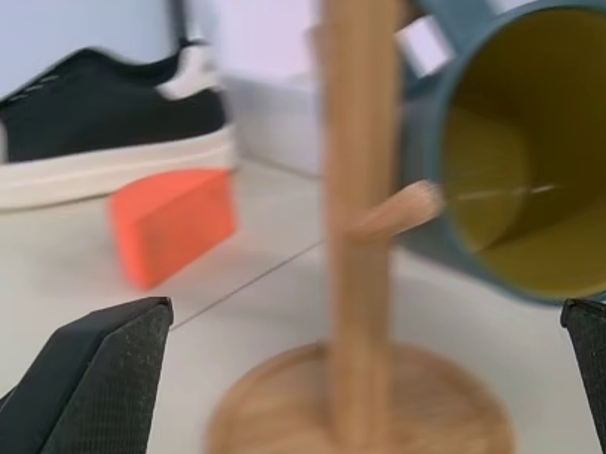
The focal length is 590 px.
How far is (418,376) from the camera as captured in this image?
26.7 centimetres

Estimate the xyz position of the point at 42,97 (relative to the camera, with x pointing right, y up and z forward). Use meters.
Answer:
(-0.208, 0.103, 0.480)

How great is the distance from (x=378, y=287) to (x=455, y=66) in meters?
0.076

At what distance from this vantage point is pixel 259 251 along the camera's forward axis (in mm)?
410

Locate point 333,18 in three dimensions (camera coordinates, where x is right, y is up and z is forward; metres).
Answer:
(0.008, 0.056, 0.162)

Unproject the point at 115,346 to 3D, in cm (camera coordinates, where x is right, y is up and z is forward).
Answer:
(-2.5, -1.6, 7.7)

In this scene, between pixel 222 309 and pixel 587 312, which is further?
pixel 222 309

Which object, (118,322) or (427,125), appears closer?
(118,322)

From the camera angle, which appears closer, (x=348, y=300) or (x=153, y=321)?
(x=153, y=321)

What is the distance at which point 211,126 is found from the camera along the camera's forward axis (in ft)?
1.708

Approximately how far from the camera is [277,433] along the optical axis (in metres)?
0.238

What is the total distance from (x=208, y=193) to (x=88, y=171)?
13.7 cm

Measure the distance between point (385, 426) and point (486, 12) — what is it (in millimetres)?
154

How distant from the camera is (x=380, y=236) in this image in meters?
0.177

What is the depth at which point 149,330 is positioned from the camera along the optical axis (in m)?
0.090

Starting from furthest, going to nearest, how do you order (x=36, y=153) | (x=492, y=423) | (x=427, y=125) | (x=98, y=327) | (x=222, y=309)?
(x=36, y=153) → (x=222, y=309) → (x=492, y=423) → (x=427, y=125) → (x=98, y=327)

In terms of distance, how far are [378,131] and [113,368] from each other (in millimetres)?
118

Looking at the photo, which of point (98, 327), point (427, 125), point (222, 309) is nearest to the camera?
point (98, 327)

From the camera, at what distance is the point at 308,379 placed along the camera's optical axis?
0.265m

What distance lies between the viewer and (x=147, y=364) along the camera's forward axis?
0.088 meters

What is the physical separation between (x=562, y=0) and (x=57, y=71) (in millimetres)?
429

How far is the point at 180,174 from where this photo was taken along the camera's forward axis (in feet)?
1.365

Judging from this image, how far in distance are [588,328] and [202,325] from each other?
261mm
